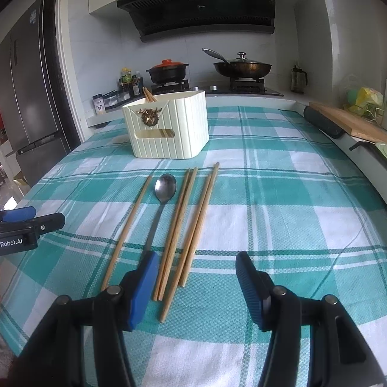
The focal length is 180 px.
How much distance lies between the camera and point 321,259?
0.520ft

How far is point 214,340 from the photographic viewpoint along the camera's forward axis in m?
0.116

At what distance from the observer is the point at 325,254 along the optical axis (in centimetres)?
16.1

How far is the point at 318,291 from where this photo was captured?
13.1 centimetres

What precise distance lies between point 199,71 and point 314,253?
1310mm

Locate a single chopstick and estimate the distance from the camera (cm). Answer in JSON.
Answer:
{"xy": [127, 229], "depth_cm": 23.0}

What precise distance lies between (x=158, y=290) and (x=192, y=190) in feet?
0.539

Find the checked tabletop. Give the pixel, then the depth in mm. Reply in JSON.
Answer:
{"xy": [304, 214], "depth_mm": 214}

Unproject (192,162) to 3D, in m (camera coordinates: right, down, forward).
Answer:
(-0.002, -0.060, 0.356)

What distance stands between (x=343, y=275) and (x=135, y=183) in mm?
340

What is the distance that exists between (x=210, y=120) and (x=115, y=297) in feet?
1.938

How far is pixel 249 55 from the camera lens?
0.947 meters

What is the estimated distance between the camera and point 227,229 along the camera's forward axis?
0.215 m

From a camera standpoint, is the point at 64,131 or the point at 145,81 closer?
the point at 64,131

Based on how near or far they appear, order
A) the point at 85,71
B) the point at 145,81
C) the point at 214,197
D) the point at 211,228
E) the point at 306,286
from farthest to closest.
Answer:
1. the point at 145,81
2. the point at 85,71
3. the point at 214,197
4. the point at 211,228
5. the point at 306,286

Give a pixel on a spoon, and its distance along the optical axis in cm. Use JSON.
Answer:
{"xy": [163, 190], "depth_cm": 27.2}

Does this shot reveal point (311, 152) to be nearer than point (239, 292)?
No

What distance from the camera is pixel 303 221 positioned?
20.5 cm

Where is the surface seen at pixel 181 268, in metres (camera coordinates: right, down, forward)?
(-0.013, 0.076, 0.176)

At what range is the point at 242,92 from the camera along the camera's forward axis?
2.445 ft

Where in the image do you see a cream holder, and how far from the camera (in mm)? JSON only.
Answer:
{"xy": [169, 131], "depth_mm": 340}
